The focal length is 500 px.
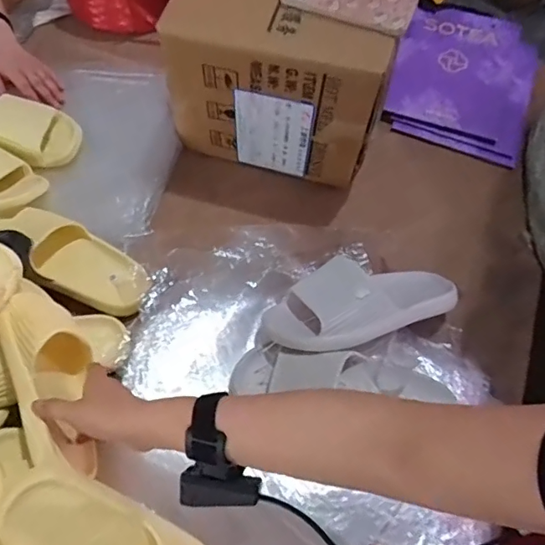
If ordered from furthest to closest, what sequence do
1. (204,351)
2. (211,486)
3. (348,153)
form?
(348,153) → (204,351) → (211,486)

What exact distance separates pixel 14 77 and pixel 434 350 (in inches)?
29.59

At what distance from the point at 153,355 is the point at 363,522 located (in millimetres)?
296

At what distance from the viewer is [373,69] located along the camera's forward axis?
1.809 feet

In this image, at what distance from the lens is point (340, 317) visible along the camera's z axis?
1.906ft

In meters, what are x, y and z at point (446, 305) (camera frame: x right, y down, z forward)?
(0.219, 0.041, 0.639)

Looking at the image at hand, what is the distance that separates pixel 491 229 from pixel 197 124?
44.0cm

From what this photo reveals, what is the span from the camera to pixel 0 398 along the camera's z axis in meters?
0.547

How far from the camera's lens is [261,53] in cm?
57.1

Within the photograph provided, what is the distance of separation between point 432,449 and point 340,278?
30.2 cm

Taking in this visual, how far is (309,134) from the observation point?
26.45 inches

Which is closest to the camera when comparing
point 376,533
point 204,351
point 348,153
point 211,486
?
point 211,486

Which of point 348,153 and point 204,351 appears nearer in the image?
point 204,351

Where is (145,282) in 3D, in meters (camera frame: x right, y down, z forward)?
(-0.159, 0.012, 0.618)

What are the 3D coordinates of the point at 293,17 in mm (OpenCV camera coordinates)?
(25, -303, 583)

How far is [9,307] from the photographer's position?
533mm

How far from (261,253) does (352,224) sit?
0.145 metres

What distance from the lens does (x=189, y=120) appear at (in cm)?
70.3

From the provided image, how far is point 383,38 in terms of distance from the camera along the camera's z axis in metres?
0.555

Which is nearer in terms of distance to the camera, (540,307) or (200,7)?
(200,7)

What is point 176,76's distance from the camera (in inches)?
24.79

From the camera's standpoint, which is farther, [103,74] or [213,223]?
[103,74]

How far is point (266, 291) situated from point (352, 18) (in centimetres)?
34.8
